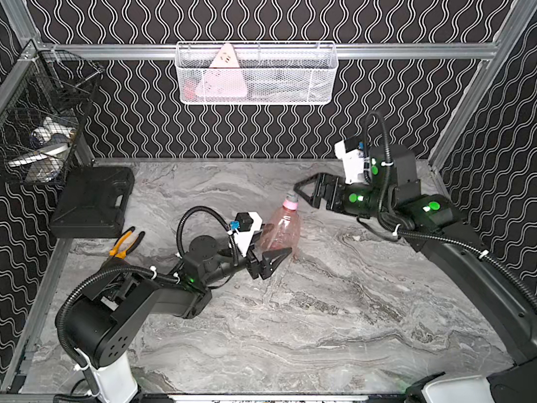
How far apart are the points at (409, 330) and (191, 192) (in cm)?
70.9
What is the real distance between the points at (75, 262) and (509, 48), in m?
1.26
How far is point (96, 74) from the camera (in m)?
0.94
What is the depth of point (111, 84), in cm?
105.3
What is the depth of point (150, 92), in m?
1.08
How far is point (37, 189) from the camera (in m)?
0.98
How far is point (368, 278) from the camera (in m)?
0.97
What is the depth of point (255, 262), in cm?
74.9
